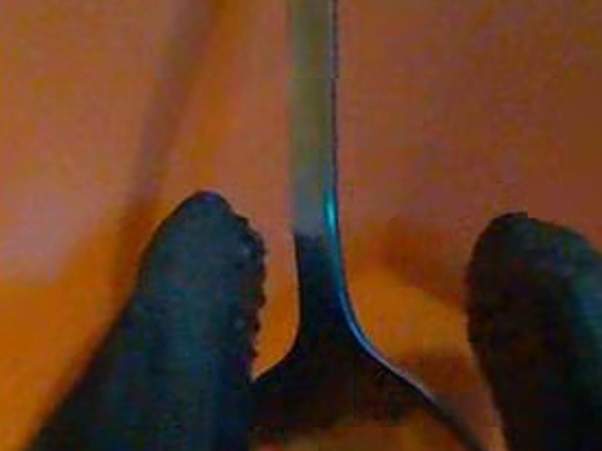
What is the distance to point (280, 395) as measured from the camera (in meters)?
0.11

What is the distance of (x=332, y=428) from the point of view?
10.9cm

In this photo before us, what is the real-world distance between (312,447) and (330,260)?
0.02 m

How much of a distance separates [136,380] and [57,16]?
2.71 inches

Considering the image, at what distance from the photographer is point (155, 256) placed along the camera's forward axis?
0.289ft

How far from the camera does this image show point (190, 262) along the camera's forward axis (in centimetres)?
8.5

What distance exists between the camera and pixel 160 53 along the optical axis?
121 millimetres

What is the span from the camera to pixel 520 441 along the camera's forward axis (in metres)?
0.09

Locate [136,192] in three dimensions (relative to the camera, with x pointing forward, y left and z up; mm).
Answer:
(129, 24, 5)

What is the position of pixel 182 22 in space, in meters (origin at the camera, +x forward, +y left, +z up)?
(0.119, 0.016, 0.027)

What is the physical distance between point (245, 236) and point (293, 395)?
0.086 feet

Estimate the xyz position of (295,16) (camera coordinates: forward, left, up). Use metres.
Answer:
(0.100, 0.001, 0.024)

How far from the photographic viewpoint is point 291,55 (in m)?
0.10

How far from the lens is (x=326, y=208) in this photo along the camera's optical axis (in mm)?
104

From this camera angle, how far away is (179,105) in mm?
124
